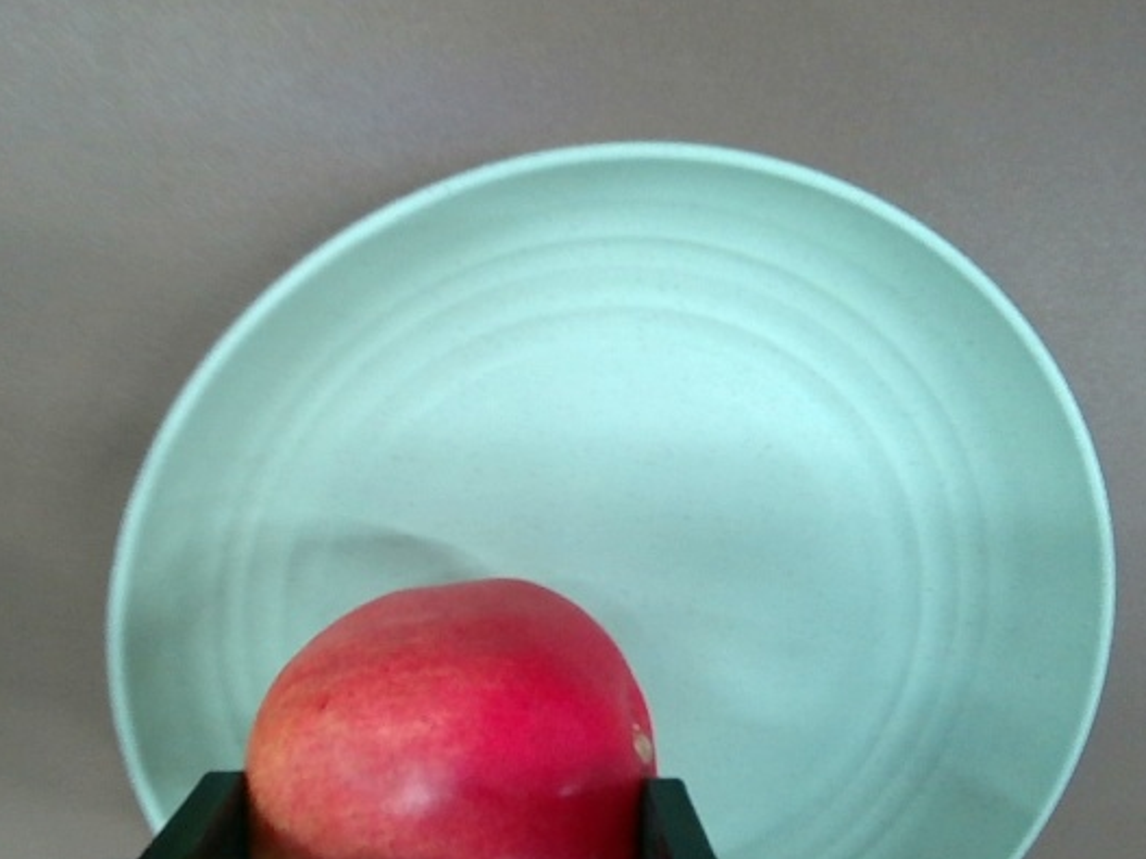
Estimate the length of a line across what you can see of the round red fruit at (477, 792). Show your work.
Real span ≈ 6.7 cm
Endpoints: (251, 810), (643, 780)
Span in the image = sqrt((643 - 251)^2 + (810 - 780)^2) = 393 px
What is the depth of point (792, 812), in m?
0.22
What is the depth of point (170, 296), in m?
0.19
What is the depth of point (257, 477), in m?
0.19
